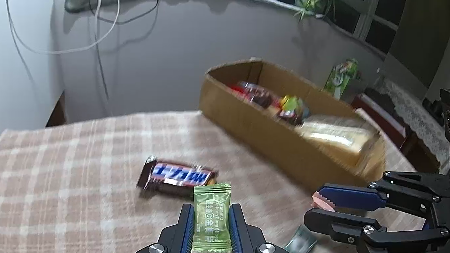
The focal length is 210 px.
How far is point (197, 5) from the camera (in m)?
0.476
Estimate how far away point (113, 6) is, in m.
0.397
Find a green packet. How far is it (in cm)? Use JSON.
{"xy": [210, 199], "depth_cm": 12.6}
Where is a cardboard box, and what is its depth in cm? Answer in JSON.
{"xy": [308, 163], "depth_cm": 19.9}
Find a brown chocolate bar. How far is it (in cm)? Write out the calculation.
Position in the image: (162, 175)
Endpoints: (174, 194), (180, 163)
Span in the image = sqrt((180 - 174)^2 + (194 - 163)^2) = 32 px
Real span: about 3.0 cm
Distance from the camera = focal length * real span / span in the image = 210 * 3.0 / 32 = 19.7 cm
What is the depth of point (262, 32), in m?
0.588
